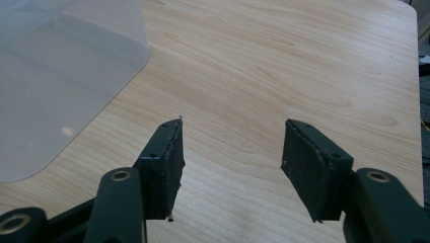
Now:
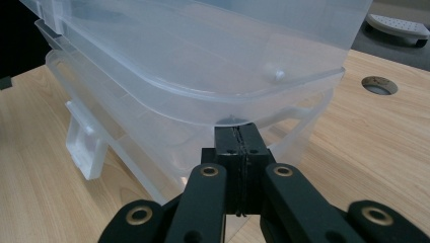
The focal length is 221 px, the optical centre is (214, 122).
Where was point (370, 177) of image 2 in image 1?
[219, 68]
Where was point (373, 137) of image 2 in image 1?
[226, 31]
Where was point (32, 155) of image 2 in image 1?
out of view
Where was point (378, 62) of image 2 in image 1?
out of view
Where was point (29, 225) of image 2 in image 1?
out of view
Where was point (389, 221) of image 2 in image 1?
on the gripper
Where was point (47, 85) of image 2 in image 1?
out of view
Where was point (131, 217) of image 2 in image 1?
on the gripper
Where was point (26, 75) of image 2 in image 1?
out of view
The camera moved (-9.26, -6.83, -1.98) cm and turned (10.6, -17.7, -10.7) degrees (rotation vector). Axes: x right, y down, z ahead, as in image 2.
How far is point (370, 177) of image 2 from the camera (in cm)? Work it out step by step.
In image 1: (219, 68)
Lens distortion: small
With the camera's turn undone = (219, 68) rotated by (-10.6, 17.7, 10.7) degrees = (295, 116)
Shift in x = 295 - 370 = -75 px
Pixels from centre = 295 - 214 = 81 px
Depth = (focal length · move right - pixels from centre · move ahead) / shift = (221 · (-9.26) - 81 · (-1.98)) / (-75) = (-2046.46 - (-160.38)) / (-75) = -1886.08 / (-75) = 25.1 cm
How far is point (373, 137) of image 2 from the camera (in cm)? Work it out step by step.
In image 1: (226, 31)
Lens distortion: small
With the camera's turn undone = (226, 31) rotated by (-10.6, 17.7, 10.7) degrees = (309, 81)
Shift in x = 309 - 373 = -64 px
Pixels from centre = 309 - 214 = 95 px
Depth = (focal length · move right - pixels from centre · move ahead) / shift = (221 · (-9.26) - 95 · (-1.98)) / (-64) = (-2046.46 - (-188.1)) / (-64) = -1858.36 / (-64) = 29.0 cm
